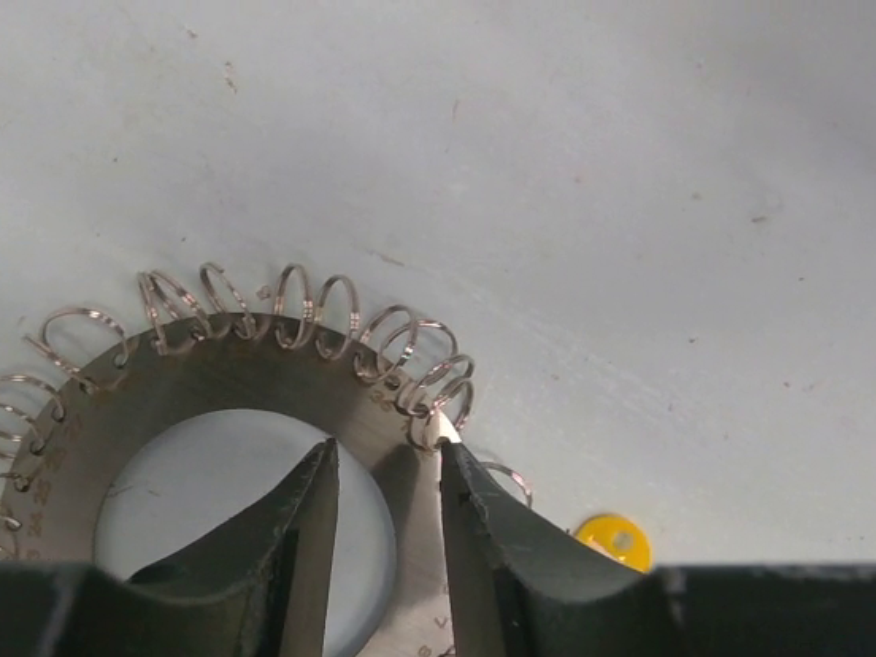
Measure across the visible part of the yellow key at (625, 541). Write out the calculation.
Physical size ≈ 2.3 cm
Edges: (585, 521), (651, 554)
Size in the image = √((651 − 585)² + (554 − 521)²) = 74 px
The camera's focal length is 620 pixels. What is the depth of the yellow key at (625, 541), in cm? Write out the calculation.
Depth = focal length × physical size ÷ size in the image = 620 × 2.3 ÷ 74 = 19.3 cm
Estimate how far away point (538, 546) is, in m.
0.09
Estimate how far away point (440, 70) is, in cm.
16.9
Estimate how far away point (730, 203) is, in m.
0.18
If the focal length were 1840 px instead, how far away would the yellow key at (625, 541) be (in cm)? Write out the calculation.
Depth = focal length × physical size ÷ size in the image = 1840 × 2.3 ÷ 74 = 57.2 cm
